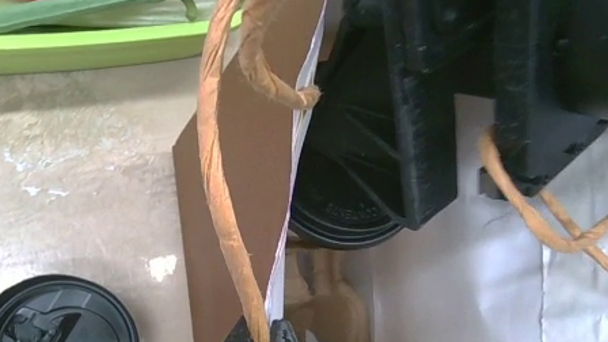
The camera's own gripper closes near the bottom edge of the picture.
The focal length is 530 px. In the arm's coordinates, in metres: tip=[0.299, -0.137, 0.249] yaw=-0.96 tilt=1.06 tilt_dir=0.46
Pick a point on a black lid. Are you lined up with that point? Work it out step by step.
Black lid: at (56, 339)
Spot straight below the gripper: (195, 339)
Offset right in the picture ≈ -0.086 m
Offset up in the picture ≈ -0.001 m
Picture right, in the arm's axes = (cos(yaw), sin(yaw)) = (cos(-0.96), sin(-0.96)) = (0.574, -0.819)
Picture up, in the arm's axes = (-sin(yaw), cos(yaw)) = (0.819, 0.574)
Move = offset right × picture right + offset up × picture up = -0.086 × (0.574, -0.819) + (-0.001) × (0.819, 0.574) = (-0.050, 0.070) m
New position = tip + move = (0.299, -0.137) + (-0.050, 0.070) = (0.249, -0.067) m
Distance to move = √((-0.050)² + 0.070²) = 0.086 m
Lined up (within 0.02 m)? 0.086 ≥ 0.02, so no
